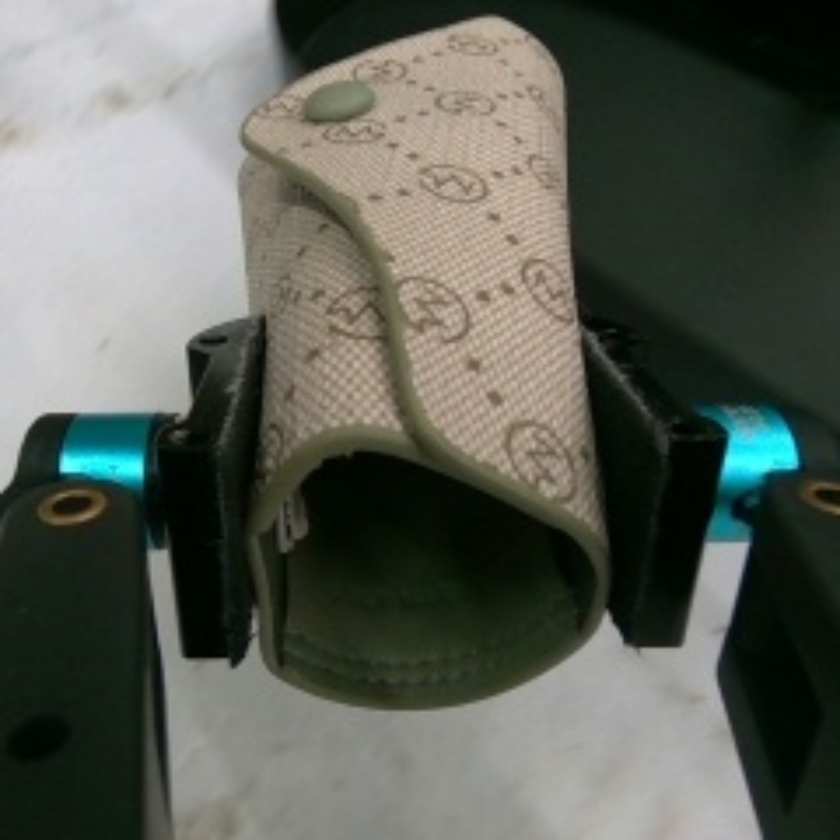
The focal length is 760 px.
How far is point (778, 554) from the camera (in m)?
0.070
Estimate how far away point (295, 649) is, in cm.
9.5
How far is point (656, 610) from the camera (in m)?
0.084
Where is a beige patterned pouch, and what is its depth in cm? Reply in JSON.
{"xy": [383, 589], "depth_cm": 10.2}
